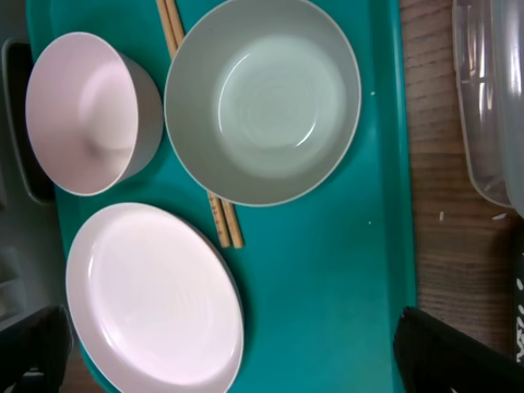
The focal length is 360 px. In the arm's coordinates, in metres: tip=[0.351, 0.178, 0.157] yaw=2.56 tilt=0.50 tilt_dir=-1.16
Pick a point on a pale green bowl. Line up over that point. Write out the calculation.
Pale green bowl: at (263, 94)
Where the gripper would land: (331, 213)
Gap right in the picture ≈ -0.049 m
Gap up in the picture ≈ 0.079 m
Picture right, in the arm's axes = (cos(yaw), sin(yaw)) = (cos(2.56), sin(2.56)) = (-0.836, 0.549)
Picture up, in the arm's axes = (-sin(yaw), cos(yaw)) = (-0.549, -0.836)
Move = gap right × picture right + gap up × picture up = -0.049 × (-0.836, 0.549) + 0.079 × (-0.549, -0.836) = (-0.002, -0.093) m
Target = tip + move = (0.351, 0.178) + (-0.002, -0.093) = (0.349, 0.085) m
Length of the move = √((-0.002)² + (-0.093)²) = 0.093 m
Lined up to begin with (within 0.02 m)? 0.093 ≥ 0.02, so no
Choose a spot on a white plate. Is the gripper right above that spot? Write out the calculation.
White plate: at (154, 305)
Where the gripper would land: (331, 213)
Gap right in the picture ≈ -0.151 m
Gap up in the picture ≈ -0.100 m
Picture right, in the arm's axes = (cos(yaw), sin(yaw)) = (cos(2.56), sin(2.56)) = (-0.836, 0.549)
Picture up, in the arm's axes = (-sin(yaw), cos(yaw)) = (-0.549, -0.836)
Move = gap right × picture right + gap up × picture up = -0.151 × (-0.836, 0.549) + (-0.100) × (-0.549, -0.836) = (0.181, 0.001) m
Target = tip + move = (0.351, 0.178) + (0.181, 0.001) = (0.532, 0.179) m
Length of the move = √(0.181² + 0.001²) = 0.181 m
Lined up (within 0.02 m)? 0.181 ≥ 0.02, so no
